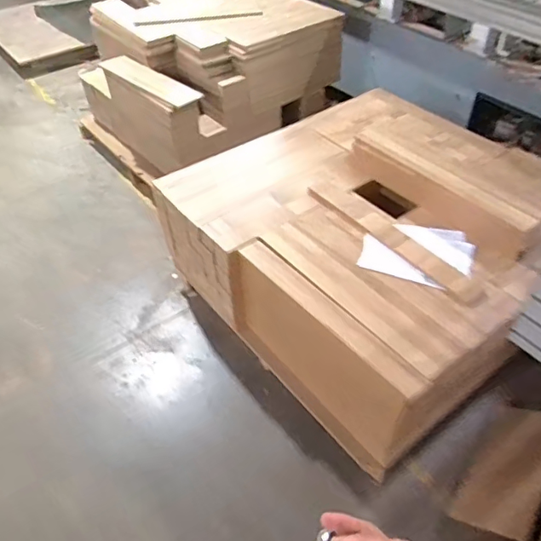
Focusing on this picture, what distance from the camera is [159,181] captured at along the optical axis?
1788 millimetres

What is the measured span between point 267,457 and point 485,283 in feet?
2.888

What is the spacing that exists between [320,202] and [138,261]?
105.6cm

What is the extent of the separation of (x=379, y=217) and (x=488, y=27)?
1.478 metres

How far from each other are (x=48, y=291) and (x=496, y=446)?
6.182 ft

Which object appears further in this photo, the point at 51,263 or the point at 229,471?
the point at 51,263

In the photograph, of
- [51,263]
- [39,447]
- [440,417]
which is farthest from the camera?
[51,263]

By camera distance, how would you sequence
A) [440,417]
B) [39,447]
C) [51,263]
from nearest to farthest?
1. [440,417]
2. [39,447]
3. [51,263]

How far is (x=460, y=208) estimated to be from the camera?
1.598 meters

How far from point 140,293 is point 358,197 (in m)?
1.044

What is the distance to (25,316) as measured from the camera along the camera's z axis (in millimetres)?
2079

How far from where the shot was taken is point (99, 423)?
5.729 ft

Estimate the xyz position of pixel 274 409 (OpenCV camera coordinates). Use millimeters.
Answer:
(15, 477, 1671)

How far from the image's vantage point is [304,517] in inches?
57.53

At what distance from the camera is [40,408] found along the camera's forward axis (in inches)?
69.91

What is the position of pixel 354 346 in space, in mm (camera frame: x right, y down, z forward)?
(218, 196, 1258)

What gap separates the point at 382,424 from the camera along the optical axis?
1418 mm

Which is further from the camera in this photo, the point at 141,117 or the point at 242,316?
the point at 141,117

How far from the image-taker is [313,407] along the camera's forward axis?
5.231 ft

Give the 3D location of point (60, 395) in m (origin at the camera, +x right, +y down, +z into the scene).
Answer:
(-0.771, 0.462, 1.819)

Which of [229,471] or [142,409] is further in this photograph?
[142,409]

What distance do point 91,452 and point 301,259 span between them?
3.156 feet

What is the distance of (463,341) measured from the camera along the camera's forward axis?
128.4cm
